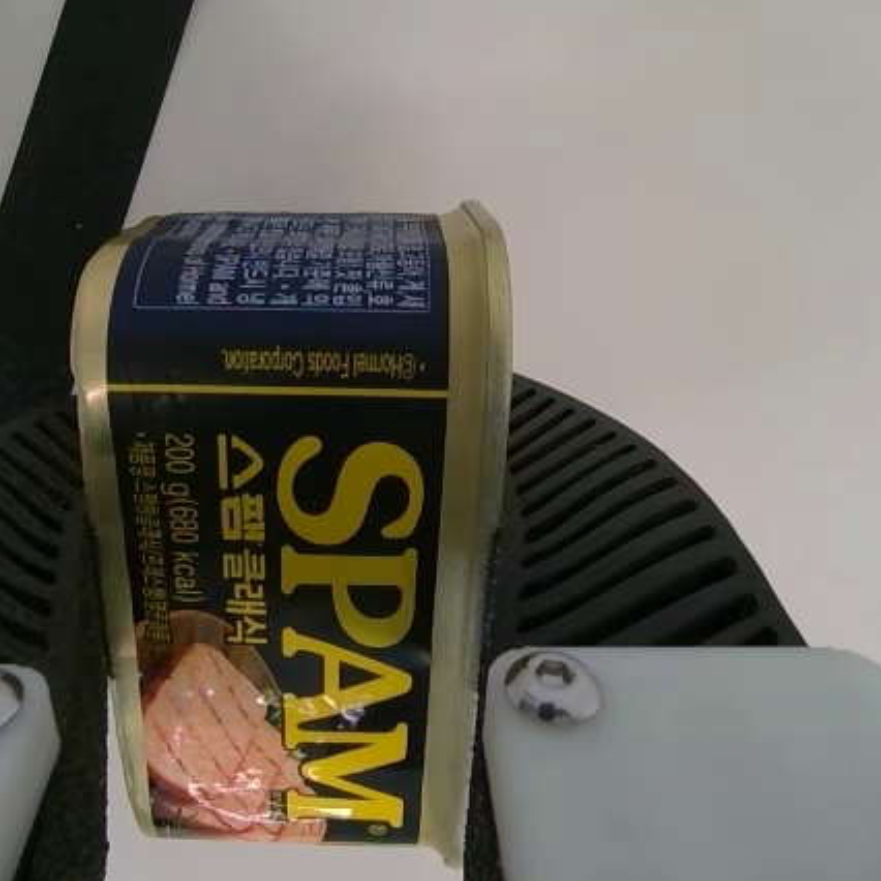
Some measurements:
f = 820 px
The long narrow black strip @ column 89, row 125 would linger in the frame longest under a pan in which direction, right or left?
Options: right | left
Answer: left
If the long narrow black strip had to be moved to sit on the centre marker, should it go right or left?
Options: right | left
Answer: right
